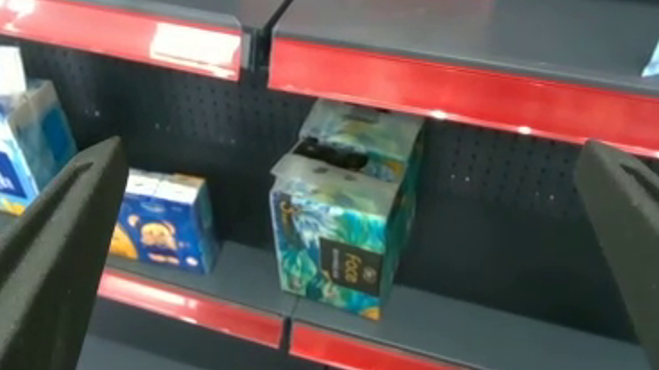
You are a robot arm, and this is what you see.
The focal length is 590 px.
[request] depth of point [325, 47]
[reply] Approximately 0.441 m.
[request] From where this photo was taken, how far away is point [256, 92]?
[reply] It's 0.802 m away.
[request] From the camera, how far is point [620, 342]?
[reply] It's 0.719 m away.
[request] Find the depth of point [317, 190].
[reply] Close to 0.608 m.
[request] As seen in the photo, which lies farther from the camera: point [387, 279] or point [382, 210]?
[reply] The farther one is point [387, 279].
